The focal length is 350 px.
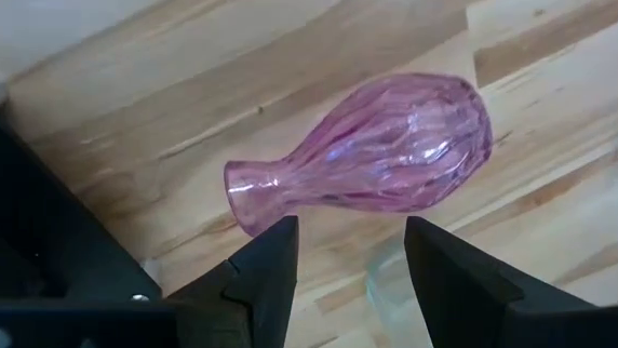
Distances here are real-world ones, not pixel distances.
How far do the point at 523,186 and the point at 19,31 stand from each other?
0.271 meters

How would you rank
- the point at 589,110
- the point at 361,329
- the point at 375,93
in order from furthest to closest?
the point at 361,329
the point at 589,110
the point at 375,93

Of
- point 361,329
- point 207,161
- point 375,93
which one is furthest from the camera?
point 361,329

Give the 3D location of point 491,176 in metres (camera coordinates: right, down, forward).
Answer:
(0.114, 0.002, 0.213)

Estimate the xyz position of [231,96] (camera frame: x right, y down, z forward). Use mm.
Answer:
(-35, -35, 160)

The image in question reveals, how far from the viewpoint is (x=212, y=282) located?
66 millimetres

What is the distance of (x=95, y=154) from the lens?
0.159 m

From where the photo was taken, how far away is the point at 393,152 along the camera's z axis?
13.4 cm

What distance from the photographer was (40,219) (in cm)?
14.5

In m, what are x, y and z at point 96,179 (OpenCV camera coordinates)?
(-0.097, 0.003, 0.164)

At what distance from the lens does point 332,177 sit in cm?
14.0

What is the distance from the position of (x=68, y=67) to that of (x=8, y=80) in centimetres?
2.2

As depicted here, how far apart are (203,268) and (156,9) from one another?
13.1cm

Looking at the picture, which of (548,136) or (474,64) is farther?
(548,136)

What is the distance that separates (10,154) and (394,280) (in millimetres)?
212

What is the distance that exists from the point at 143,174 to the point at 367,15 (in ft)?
0.418

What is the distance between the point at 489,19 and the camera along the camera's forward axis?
0.556ft

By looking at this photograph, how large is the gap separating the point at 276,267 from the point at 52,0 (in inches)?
5.28

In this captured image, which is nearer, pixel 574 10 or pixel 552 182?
pixel 574 10

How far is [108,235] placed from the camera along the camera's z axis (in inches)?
6.18

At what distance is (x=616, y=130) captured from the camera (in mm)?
219

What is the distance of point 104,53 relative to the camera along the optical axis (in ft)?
0.467

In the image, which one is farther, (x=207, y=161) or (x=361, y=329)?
(x=361, y=329)
